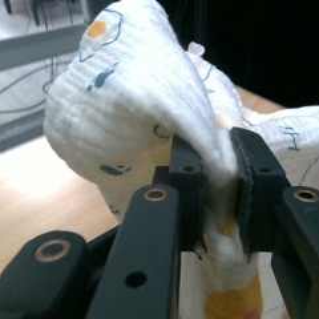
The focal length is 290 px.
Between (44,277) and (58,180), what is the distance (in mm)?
324

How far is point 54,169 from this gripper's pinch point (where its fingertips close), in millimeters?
312

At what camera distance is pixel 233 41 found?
136.8 cm

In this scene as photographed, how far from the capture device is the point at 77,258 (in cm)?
6.0

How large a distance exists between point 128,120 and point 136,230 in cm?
5.1

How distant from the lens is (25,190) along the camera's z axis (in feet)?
1.165

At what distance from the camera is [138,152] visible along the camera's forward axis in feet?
0.378

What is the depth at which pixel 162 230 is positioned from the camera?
0.064 metres

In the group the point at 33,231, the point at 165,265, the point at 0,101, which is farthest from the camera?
the point at 0,101

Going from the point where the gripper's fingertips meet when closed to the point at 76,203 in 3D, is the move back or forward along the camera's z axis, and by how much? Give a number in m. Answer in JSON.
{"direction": "forward", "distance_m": 0.228}

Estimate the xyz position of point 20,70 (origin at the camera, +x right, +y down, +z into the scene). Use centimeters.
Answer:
(-95.9, -61.8, 214.1)

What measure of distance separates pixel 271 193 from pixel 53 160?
0.356 metres

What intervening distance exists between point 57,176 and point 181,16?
132.2 cm

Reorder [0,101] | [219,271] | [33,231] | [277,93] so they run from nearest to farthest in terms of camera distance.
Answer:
[219,271], [33,231], [277,93], [0,101]

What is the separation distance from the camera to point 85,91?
115 millimetres

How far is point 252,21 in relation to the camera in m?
1.236

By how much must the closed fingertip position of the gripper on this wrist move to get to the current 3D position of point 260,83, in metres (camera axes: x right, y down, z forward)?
(0.459, -0.360, 1.218)

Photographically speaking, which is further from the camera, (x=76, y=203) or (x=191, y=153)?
(x=76, y=203)

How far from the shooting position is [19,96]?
1.863 m

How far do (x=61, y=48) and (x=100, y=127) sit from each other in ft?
5.878

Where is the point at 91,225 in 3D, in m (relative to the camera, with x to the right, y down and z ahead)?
(-0.070, 0.068, 0.310)

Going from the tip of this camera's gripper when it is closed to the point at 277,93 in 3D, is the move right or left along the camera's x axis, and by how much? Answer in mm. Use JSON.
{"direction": "right", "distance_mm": 517}

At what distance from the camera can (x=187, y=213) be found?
8.6 cm

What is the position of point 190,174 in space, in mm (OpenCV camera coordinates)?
(9, 4, 84)

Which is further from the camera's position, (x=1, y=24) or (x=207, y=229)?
(x=1, y=24)
